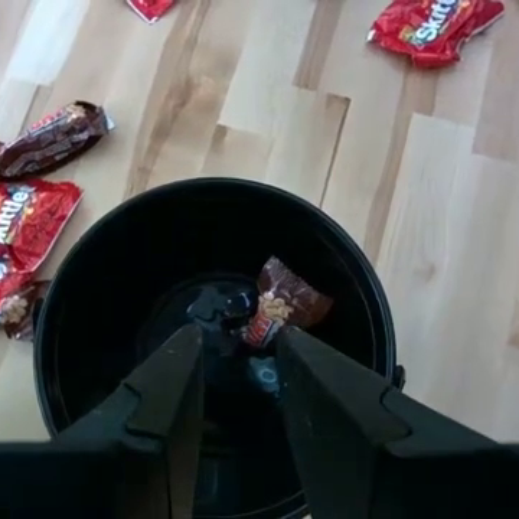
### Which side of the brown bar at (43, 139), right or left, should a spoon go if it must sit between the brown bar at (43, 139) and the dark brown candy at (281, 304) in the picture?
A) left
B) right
B) right

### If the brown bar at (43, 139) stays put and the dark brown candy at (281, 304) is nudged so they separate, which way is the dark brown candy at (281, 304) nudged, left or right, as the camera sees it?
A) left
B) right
B) right

